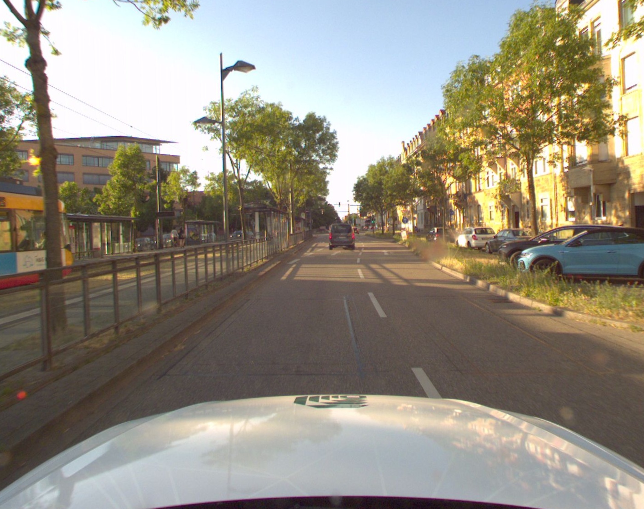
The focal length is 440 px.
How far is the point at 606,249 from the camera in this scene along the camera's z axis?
11840 millimetres

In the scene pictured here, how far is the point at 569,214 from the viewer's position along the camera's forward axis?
3157 centimetres

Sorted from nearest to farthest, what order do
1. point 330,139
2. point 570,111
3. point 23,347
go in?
point 23,347 → point 570,111 → point 330,139

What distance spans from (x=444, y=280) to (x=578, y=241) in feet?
12.2

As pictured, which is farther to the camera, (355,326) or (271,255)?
(271,255)

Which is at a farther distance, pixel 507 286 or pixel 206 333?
pixel 507 286

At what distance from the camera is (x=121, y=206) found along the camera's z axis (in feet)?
180

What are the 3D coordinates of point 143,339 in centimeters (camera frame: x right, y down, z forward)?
(-223, 104, 562)

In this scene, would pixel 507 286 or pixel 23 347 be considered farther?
pixel 507 286

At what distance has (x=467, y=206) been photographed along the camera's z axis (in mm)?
53703

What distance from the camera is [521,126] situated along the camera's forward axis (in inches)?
589

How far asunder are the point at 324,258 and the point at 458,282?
1033 cm

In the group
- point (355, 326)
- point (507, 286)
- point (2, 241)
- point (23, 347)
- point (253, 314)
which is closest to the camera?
point (23, 347)

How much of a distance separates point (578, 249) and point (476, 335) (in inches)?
307

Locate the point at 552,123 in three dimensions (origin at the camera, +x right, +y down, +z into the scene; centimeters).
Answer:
(888, -498, 1667)

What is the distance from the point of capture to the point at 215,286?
10.1 meters

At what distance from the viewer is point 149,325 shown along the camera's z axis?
627 cm

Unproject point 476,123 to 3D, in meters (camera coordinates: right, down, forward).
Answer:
(5.65, -4.72, 15.87)

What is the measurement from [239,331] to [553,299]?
5.73 meters

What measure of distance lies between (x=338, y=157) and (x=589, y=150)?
650 inches

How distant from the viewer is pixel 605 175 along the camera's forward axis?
2601 centimetres

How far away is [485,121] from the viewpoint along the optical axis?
15.9 meters

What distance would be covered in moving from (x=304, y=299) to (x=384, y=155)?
166 ft
